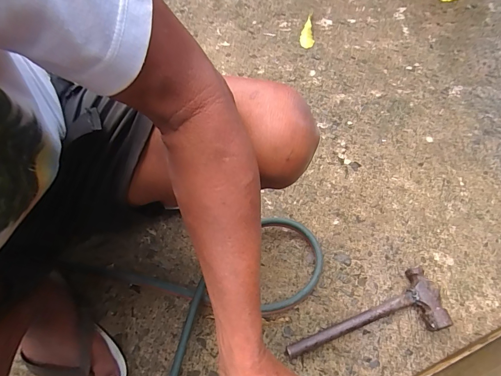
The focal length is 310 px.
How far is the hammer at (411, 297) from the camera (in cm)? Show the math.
Edge pixels: (285, 350), (451, 318)
Physical size across the line of sight: about 27.8 cm
Apparent size = sqrt((451 - 285)^2 + (350 - 318)^2) = 169 px
Distance from the camera = focal length * physical size / apparent size = 310 * 27.8 / 169 = 51.0 cm
